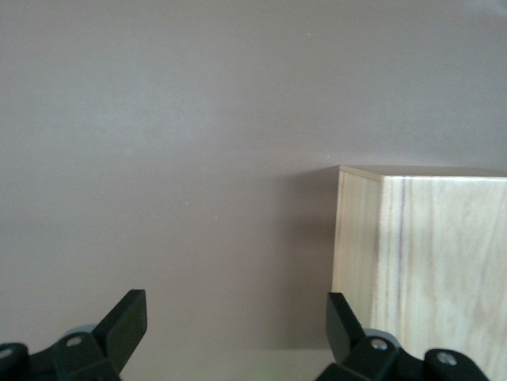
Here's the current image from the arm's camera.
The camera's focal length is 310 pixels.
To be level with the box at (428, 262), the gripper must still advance 26.7 centimeters.
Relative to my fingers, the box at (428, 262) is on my right.
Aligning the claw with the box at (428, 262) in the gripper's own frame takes 25.7 centimeters to the right and 5.9 centimeters down.
